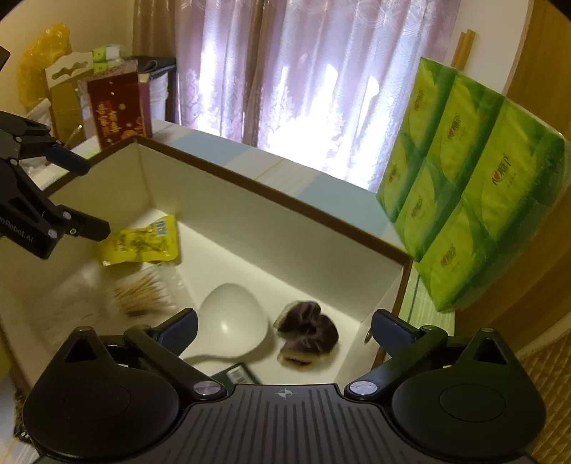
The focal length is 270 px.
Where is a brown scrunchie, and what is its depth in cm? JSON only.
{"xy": [310, 334], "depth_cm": 22.8}
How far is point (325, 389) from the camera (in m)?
0.057
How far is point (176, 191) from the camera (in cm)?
30.0
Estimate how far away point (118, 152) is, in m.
0.267
